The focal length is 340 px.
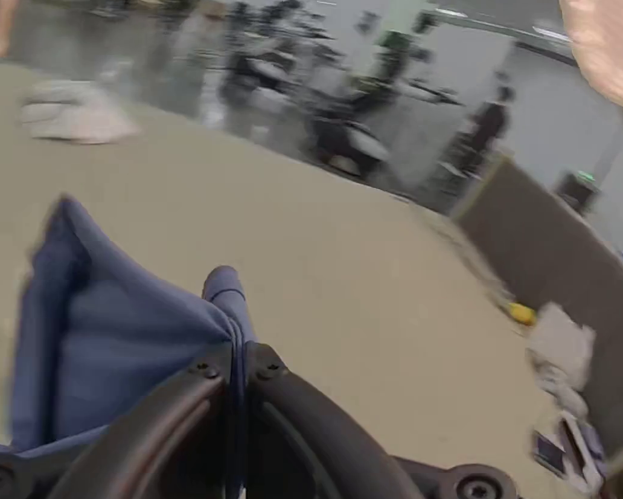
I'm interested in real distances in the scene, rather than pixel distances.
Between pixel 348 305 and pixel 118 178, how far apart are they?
459 millimetres

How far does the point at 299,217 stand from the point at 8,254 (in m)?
0.565

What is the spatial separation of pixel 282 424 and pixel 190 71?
4.028 metres

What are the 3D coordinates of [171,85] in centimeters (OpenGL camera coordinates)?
(-122.4, 146.9, -263.8)

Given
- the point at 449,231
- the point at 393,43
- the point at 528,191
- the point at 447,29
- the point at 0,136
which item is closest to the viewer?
the point at 0,136

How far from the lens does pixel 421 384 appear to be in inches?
20.89

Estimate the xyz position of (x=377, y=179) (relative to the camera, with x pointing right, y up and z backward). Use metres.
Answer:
(0.666, 0.672, -3.322)

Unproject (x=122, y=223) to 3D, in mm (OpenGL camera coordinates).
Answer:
(-273, 33, -445)

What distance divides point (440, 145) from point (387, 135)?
98.6 cm

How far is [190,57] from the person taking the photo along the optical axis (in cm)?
384.6

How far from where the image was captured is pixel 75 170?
46.3 cm

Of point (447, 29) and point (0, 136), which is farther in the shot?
point (447, 29)

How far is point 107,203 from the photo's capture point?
457 millimetres

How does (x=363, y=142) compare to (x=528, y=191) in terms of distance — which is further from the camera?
(x=363, y=142)

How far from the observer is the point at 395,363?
21.18 inches

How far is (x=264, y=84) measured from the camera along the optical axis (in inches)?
140.05

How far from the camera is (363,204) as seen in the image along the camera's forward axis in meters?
1.025

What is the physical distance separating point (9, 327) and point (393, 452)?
18.48 inches

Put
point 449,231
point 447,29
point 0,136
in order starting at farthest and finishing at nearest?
point 447,29
point 449,231
point 0,136

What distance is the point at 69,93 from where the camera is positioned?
51.4 centimetres

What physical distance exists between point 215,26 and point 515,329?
682.0cm

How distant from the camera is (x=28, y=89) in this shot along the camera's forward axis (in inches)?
21.67

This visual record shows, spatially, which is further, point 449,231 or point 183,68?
point 183,68
